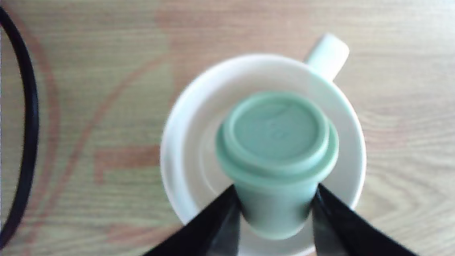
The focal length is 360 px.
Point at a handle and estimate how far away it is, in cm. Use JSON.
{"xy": [328, 53], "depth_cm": 16.7}
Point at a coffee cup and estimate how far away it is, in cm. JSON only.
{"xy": [186, 129], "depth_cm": 16.4}
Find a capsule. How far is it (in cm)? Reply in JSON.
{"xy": [276, 135], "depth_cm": 8.9}
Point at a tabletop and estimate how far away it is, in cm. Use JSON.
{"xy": [418, 63], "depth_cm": 24.5}
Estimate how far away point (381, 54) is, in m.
0.243
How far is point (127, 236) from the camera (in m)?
0.211
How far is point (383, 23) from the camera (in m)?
0.247
